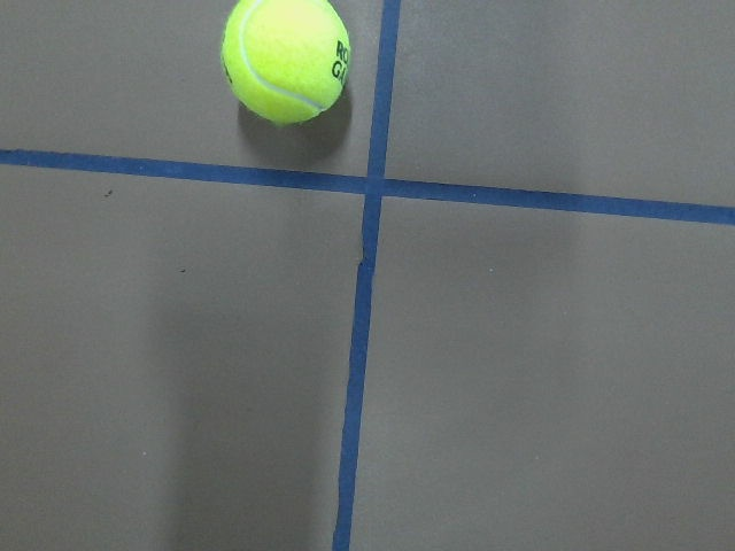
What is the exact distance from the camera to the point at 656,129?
30.1cm

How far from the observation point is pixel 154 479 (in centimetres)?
31.8

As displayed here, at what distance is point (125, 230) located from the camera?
1.033 feet

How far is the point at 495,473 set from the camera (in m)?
0.309

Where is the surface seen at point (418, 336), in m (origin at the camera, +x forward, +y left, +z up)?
(0.309, -0.030, -0.037)

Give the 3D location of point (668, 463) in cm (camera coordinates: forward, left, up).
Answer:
(30.5, -17.4, -11.0)

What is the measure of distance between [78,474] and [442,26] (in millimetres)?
343

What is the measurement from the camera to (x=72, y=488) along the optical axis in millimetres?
320

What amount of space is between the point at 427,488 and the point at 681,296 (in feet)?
0.602

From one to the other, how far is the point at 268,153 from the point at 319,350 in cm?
12.0

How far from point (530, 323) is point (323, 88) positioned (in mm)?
173

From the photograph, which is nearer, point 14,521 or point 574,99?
point 574,99

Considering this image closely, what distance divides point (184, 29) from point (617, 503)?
0.375m

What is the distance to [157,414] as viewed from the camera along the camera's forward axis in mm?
317

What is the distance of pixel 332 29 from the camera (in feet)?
0.841

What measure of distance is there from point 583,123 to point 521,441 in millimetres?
187

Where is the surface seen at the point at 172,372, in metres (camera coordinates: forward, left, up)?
(0.316, 0.116, -0.059)

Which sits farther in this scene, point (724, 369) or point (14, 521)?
point (14, 521)

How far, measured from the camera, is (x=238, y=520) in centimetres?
31.7

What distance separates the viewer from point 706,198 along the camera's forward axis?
0.986 feet
